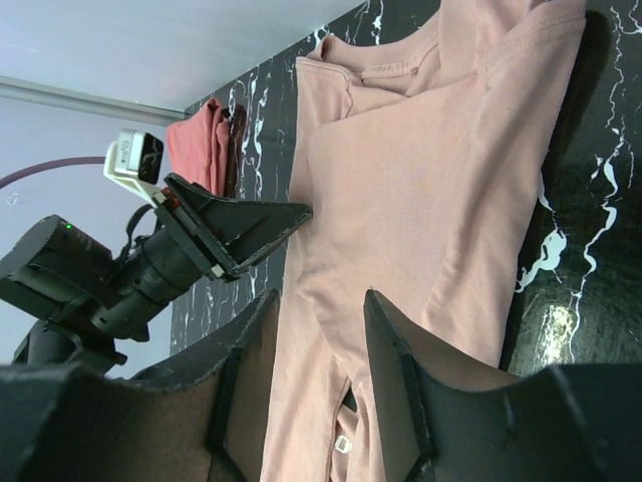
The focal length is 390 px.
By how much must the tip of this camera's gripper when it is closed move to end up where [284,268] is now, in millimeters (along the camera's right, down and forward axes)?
(-42, 6, 276)

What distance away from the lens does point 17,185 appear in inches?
27.12

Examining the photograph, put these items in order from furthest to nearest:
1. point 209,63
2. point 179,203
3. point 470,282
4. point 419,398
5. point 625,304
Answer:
point 209,63, point 179,203, point 470,282, point 625,304, point 419,398

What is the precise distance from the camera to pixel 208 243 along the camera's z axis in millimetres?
313

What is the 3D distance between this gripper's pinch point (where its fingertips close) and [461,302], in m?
0.110

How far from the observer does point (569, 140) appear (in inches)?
7.46

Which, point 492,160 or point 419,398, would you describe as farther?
point 492,160

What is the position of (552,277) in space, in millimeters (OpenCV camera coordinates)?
(113, 16, 194)

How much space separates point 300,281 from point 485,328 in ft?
0.633

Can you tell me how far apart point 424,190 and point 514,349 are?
0.352 ft

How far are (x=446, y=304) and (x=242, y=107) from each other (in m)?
0.421

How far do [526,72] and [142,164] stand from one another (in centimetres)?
29.4

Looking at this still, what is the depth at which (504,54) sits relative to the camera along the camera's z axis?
0.190m

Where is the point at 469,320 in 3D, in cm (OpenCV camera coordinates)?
(8.1, 4.2, 22.0)

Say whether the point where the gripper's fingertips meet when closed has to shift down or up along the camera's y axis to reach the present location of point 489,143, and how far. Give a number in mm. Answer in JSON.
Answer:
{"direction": "up", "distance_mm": 70}

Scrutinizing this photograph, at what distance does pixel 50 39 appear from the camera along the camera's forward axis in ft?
1.507

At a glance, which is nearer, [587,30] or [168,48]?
[587,30]

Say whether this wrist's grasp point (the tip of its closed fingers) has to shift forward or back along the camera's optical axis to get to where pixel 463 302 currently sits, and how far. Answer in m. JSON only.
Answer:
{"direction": "forward", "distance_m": 0.073}

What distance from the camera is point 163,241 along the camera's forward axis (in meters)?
0.324

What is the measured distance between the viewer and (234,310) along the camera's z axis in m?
0.540

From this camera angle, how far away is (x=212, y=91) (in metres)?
0.638

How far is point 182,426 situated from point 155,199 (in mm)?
300

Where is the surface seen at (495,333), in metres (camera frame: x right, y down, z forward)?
(0.091, 0.047, 0.210)

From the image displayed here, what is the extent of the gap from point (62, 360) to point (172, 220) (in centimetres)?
15.0

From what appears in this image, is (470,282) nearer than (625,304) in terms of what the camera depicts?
No

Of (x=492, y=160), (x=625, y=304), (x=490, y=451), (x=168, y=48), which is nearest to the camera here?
(x=490, y=451)

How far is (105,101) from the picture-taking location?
2.397 feet
